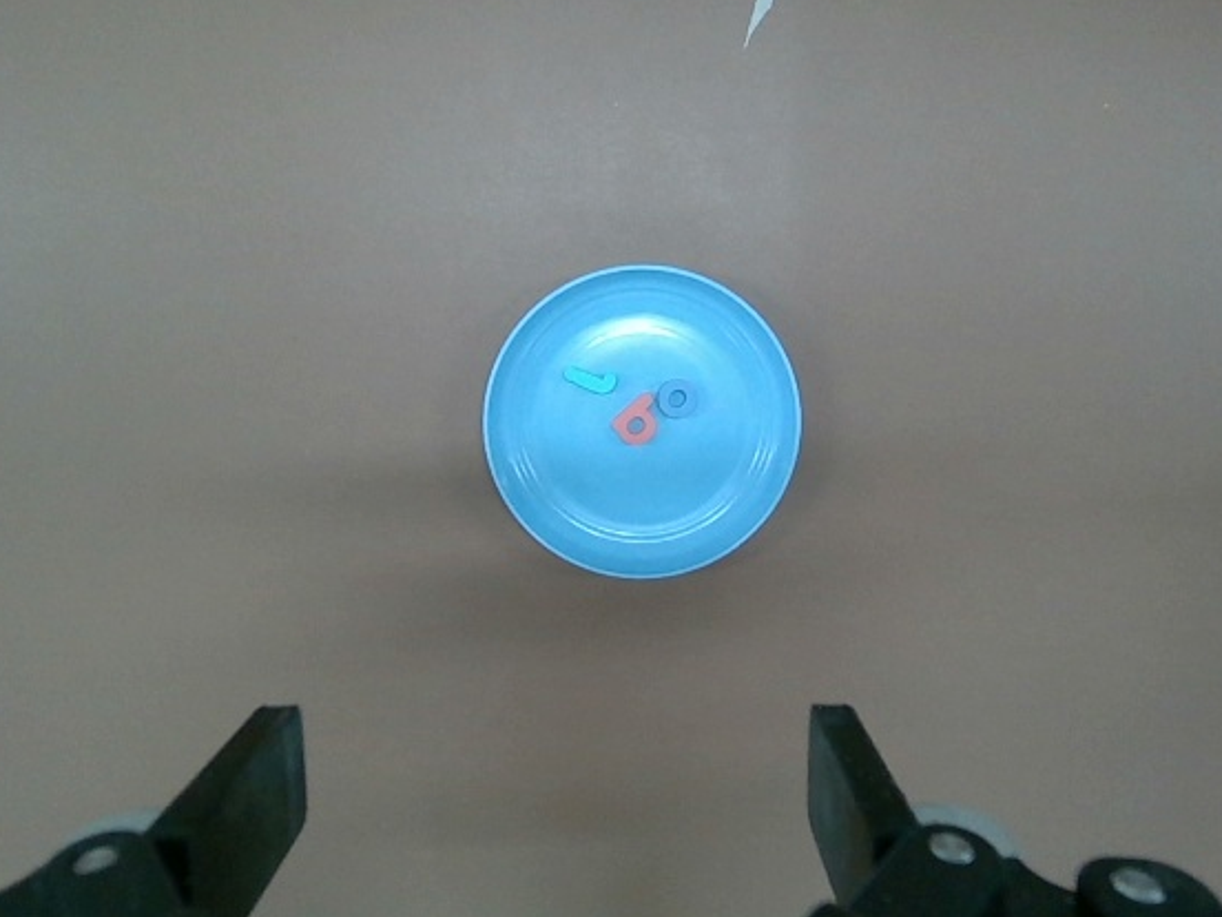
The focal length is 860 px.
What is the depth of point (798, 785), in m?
0.590
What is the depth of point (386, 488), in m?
0.561
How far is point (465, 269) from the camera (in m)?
0.545
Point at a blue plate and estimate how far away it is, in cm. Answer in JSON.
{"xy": [643, 413], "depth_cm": 55.1}
